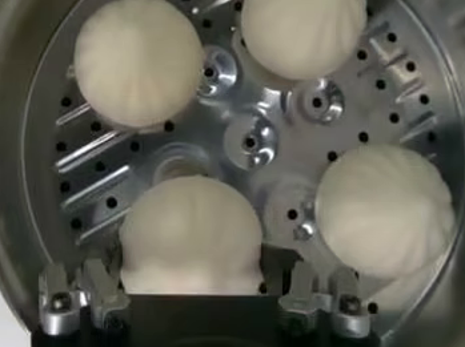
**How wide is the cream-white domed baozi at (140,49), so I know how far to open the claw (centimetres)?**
Approx. 7.1 cm.

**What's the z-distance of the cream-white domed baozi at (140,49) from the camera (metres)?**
Approx. 0.234 m.

